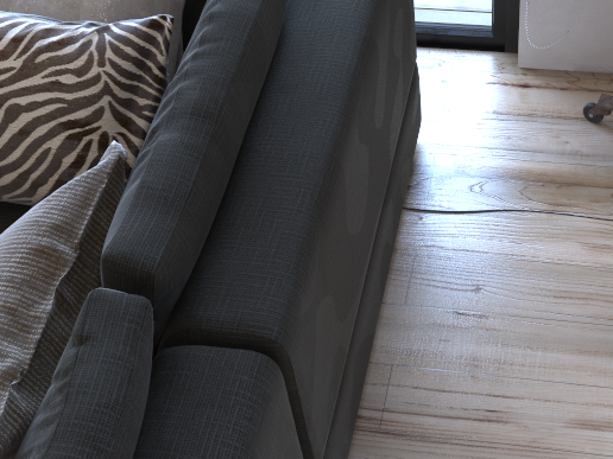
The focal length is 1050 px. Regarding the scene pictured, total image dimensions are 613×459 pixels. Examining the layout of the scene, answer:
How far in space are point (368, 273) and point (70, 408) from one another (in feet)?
2.57

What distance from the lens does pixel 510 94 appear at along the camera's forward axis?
7.87ft

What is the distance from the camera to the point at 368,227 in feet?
5.88

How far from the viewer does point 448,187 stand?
2.23 metres

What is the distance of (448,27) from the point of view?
2.52 m

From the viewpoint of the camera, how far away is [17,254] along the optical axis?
138 centimetres

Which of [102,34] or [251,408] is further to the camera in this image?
[102,34]

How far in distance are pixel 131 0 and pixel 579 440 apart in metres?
1.06

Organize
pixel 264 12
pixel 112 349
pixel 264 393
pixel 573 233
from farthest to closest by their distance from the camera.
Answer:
1. pixel 573 233
2. pixel 264 12
3. pixel 264 393
4. pixel 112 349

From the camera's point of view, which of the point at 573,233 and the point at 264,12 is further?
the point at 573,233

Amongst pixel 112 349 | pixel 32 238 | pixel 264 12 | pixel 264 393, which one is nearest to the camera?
pixel 112 349

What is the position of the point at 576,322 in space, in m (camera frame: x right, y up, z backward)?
(0.51, -0.18, -1.96)

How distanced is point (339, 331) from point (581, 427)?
512 millimetres

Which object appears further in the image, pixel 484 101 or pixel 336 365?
pixel 484 101

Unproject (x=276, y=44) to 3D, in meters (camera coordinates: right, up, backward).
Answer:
(-0.05, 0.29, -1.67)

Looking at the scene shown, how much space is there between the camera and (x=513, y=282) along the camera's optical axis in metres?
2.04

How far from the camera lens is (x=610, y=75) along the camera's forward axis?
2401 mm

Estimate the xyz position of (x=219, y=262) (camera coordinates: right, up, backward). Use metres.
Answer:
(-0.11, -0.04, -1.40)

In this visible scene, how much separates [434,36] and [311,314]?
4.19ft

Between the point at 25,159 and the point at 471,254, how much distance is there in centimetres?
89

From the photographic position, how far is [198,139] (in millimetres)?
1416

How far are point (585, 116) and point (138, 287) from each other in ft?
4.40

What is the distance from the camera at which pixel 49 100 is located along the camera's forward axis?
165 cm
